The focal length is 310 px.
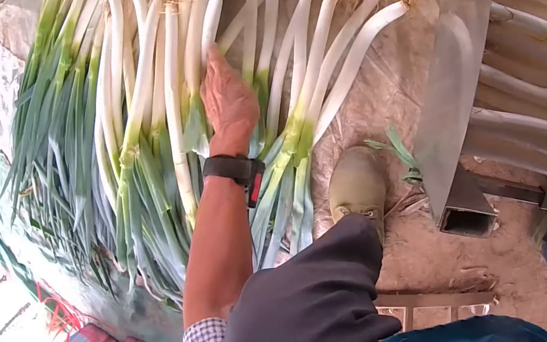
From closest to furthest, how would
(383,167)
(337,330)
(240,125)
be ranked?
(337,330), (240,125), (383,167)

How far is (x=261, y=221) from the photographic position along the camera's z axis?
22.99 inches

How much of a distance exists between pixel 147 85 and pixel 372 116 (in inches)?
15.44

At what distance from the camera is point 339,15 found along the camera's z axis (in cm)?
47.5

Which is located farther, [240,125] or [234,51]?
[234,51]

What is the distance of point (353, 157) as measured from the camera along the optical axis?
0.517 meters

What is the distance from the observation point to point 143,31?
44.3cm

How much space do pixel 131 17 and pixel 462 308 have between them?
96.7 cm

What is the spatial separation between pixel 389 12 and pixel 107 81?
485mm

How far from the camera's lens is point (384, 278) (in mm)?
630

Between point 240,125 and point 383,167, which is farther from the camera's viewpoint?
point 383,167

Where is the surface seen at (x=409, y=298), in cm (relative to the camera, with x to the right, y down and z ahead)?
(30.0, 29.4, 60.6)

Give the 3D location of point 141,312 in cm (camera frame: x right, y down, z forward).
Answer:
(-49.5, 48.7, 94.2)

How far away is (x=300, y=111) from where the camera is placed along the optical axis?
0.488 m

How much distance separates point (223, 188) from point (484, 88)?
0.306m

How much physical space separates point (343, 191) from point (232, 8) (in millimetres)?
382

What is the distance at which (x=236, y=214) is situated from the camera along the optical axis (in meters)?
0.356

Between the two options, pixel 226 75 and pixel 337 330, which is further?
pixel 226 75

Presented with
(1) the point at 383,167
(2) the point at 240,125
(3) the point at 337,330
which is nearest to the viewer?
(3) the point at 337,330

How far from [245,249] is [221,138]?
0.142 m

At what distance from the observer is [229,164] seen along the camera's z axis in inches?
14.47

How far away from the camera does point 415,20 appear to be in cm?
44.1

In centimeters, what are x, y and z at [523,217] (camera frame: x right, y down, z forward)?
(51.4, 9.6, 48.0)
